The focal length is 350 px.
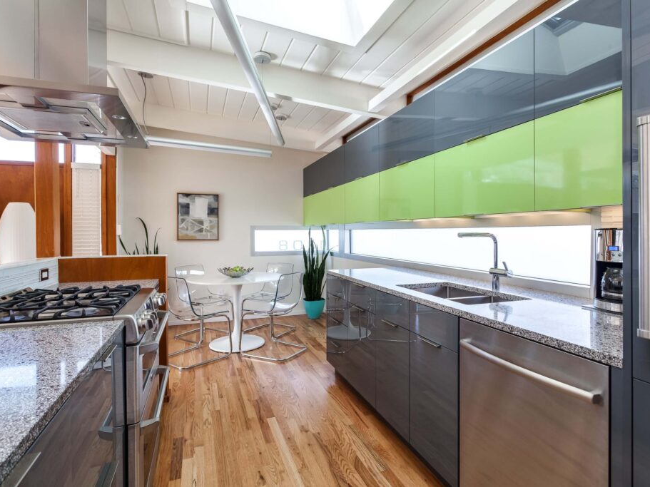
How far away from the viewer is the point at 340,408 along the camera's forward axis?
8.01ft

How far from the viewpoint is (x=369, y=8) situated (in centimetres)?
215

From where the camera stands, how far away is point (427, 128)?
2435 millimetres

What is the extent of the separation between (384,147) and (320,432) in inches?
87.9

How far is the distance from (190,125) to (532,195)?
397 cm

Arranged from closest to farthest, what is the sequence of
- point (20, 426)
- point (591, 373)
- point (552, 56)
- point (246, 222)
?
point (20, 426), point (591, 373), point (552, 56), point (246, 222)

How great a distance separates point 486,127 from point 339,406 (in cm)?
203

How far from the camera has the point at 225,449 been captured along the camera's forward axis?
78.6 inches

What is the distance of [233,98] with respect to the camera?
3728 mm

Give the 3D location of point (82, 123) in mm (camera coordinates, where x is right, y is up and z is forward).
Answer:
(-1197, 591, 1740)

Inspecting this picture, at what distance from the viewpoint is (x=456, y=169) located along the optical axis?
7.09 ft

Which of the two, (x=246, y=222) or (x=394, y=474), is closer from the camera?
(x=394, y=474)

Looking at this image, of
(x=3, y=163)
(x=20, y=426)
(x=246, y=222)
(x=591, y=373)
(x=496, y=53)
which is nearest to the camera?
(x=20, y=426)

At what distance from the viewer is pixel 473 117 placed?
2043mm

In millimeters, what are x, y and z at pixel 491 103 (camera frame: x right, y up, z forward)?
(915, 767, 1913)

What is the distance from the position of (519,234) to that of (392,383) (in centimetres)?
125

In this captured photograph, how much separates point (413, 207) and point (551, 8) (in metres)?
1.36

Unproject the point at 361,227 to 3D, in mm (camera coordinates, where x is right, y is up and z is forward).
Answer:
(460, 198, 4422)

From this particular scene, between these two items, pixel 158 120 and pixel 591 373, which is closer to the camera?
pixel 591 373

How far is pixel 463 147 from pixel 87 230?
3.72 m

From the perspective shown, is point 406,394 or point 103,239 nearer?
point 406,394

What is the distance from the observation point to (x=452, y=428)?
5.07 feet

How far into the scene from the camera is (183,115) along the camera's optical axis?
14.1 feet
